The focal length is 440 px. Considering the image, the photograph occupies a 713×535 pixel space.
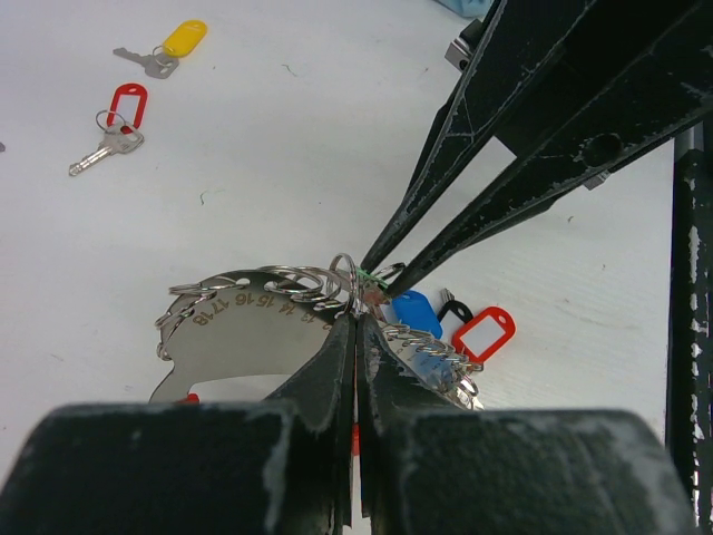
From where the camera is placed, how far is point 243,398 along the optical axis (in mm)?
229

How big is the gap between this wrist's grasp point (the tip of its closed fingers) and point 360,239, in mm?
134

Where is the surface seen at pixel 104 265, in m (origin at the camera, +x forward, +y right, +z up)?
(0.256, -0.154, 0.000)

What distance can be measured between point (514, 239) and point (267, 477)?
281mm

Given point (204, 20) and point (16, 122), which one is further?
point (204, 20)

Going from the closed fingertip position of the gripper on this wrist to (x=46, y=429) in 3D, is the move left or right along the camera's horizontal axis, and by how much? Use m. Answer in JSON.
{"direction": "left", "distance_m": 0.022}

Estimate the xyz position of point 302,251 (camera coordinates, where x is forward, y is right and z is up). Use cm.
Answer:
(27.1, -3.8, 0.9)

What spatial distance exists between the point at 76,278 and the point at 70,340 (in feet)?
0.13

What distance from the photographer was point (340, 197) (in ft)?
0.96

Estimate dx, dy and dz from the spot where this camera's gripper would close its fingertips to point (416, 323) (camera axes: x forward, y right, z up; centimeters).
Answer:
(9.5, 3.2, -1.3)

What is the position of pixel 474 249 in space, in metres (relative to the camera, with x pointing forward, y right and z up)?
(0.282, 0.072, 0.011)

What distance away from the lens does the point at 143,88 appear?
32.3 cm

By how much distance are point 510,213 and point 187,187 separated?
0.23 meters

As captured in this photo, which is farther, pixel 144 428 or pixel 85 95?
pixel 85 95

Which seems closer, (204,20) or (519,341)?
(519,341)

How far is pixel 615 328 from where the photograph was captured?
264 millimetres

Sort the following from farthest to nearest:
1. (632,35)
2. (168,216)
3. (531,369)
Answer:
(168,216), (531,369), (632,35)

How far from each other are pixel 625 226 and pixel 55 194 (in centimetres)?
38.2

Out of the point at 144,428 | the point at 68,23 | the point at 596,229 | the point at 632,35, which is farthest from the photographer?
the point at 68,23

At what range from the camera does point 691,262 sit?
28.9 centimetres

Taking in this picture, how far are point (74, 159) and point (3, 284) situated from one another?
9.3cm

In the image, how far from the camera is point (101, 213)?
0.893 feet

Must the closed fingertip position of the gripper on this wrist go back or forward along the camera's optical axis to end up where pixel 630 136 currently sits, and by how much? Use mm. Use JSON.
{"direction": "back", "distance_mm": 43}

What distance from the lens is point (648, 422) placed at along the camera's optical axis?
0.24 metres

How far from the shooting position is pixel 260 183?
29.2 centimetres

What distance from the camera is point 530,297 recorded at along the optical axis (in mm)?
269

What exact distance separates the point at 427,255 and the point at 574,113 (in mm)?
58
